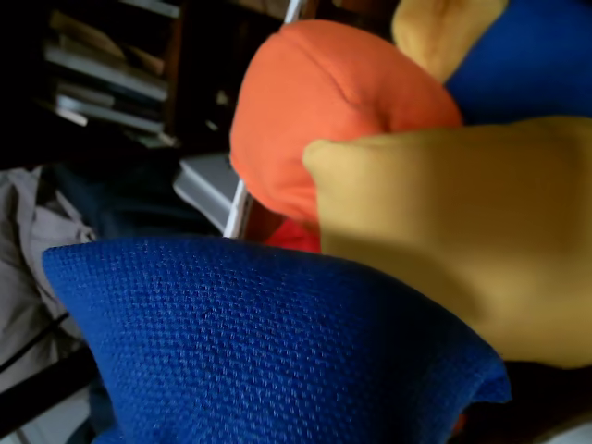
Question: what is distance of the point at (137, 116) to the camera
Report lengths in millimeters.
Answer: 644 millimetres

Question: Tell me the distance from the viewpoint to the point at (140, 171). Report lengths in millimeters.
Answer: 742 millimetres

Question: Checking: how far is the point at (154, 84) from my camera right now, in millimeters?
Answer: 665 millimetres

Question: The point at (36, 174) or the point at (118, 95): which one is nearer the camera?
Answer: The point at (118, 95)

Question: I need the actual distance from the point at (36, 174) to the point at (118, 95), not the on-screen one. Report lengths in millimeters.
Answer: 310 millimetres

